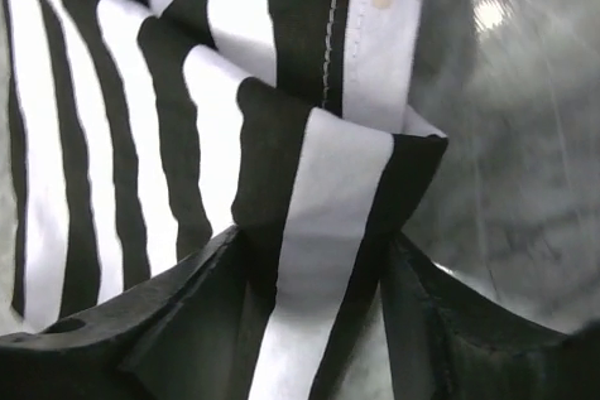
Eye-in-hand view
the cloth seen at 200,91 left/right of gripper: left
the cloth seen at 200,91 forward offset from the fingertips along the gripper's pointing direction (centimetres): 3.7
